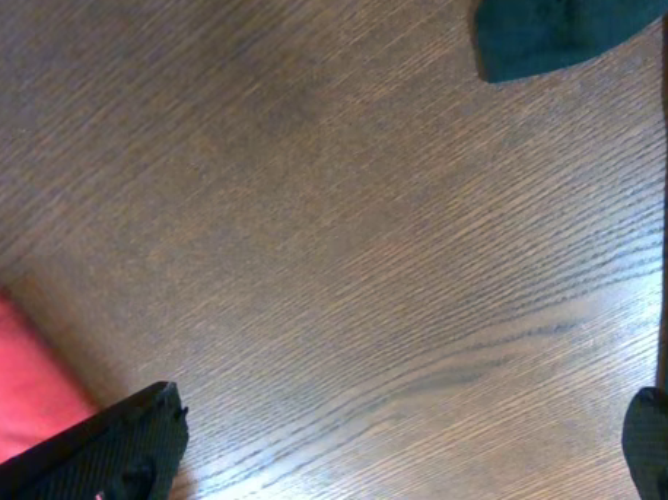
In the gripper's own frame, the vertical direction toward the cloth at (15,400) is down.
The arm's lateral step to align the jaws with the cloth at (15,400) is 21.8 cm to the left.
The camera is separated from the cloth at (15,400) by 26.1 cm.
